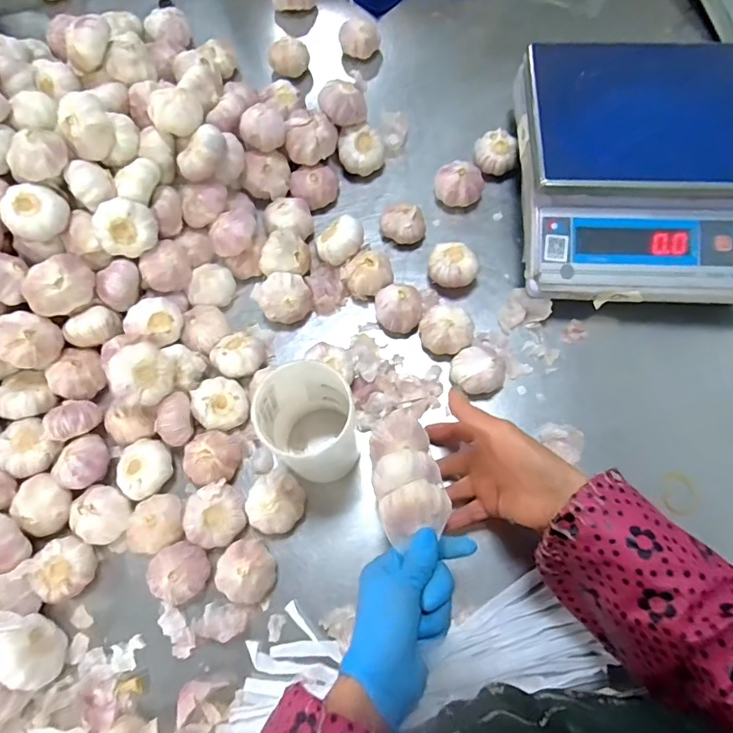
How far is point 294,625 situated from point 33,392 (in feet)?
1.20

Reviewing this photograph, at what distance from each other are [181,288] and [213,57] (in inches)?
14.25

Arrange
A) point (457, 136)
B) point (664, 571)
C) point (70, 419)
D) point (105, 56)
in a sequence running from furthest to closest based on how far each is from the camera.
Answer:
point (457, 136), point (105, 56), point (70, 419), point (664, 571)

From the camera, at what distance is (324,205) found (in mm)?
644

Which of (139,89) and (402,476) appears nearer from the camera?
(402,476)

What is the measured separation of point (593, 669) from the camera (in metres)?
0.46

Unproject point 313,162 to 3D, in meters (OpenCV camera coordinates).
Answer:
(-0.067, -0.257, 0.625)

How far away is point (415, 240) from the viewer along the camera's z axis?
2.003 feet

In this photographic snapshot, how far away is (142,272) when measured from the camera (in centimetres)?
55.8

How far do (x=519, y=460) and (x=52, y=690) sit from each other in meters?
0.48

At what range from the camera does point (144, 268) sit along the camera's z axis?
55.8cm

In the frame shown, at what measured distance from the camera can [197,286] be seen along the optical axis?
0.58 m

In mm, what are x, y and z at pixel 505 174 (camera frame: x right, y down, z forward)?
(182, -252, 651)

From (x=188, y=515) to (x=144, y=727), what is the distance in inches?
7.53

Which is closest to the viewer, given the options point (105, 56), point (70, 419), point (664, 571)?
point (664, 571)

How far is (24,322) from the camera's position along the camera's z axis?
520 millimetres

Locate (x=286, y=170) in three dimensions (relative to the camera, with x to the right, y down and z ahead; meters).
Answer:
(-0.103, -0.253, 0.642)

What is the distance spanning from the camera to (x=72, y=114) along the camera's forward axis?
51.3 cm

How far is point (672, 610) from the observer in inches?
13.66

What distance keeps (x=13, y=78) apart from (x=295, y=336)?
436 mm

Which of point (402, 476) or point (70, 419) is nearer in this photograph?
point (402, 476)

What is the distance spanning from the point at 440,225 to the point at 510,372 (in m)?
0.22

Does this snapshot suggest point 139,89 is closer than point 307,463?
No
